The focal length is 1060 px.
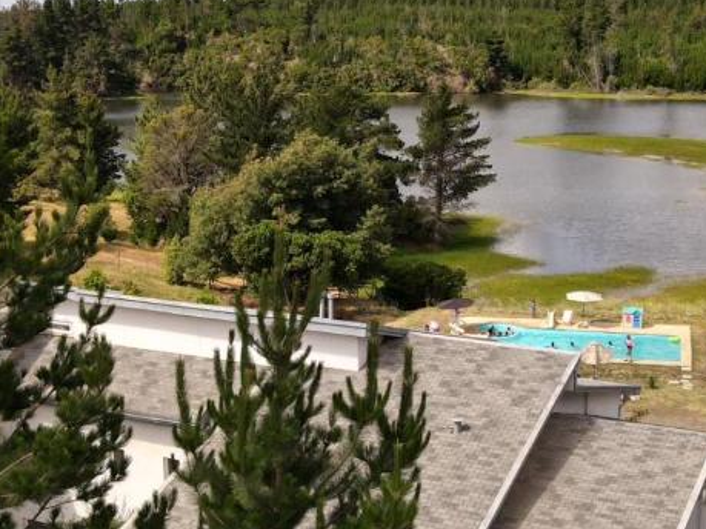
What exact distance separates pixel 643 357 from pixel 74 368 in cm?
2929

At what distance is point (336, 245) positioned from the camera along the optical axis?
49056 mm

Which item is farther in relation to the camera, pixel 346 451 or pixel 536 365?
pixel 536 365

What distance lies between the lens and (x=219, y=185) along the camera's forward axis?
60.8 m

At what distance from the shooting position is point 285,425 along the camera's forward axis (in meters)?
11.2

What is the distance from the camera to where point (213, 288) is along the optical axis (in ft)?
183

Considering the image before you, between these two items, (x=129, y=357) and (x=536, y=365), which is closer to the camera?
(x=536, y=365)

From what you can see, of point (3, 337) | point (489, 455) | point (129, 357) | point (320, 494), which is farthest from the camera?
point (129, 357)

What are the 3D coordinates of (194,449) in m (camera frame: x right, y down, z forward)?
(-1.69, 1.99, 11.66)

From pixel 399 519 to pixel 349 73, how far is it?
6691cm

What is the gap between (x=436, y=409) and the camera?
19719 millimetres

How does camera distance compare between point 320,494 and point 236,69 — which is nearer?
point 320,494

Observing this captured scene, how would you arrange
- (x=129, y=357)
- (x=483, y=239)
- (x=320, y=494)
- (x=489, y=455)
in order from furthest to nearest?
1. (x=483, y=239)
2. (x=129, y=357)
3. (x=489, y=455)
4. (x=320, y=494)

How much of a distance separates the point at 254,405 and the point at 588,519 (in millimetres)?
8444

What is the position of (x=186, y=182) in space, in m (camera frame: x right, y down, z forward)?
(-10.38, -5.20, 67.71)

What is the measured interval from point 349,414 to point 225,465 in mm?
1382

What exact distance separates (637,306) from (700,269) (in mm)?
11947

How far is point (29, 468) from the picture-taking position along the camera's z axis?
13.8 metres

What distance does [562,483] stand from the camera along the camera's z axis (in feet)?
60.3

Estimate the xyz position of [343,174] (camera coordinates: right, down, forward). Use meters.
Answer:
(-0.43, -4.54, 53.64)

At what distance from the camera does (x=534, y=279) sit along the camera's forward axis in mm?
58983

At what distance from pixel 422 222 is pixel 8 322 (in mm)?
57018

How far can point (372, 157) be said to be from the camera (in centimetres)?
7118
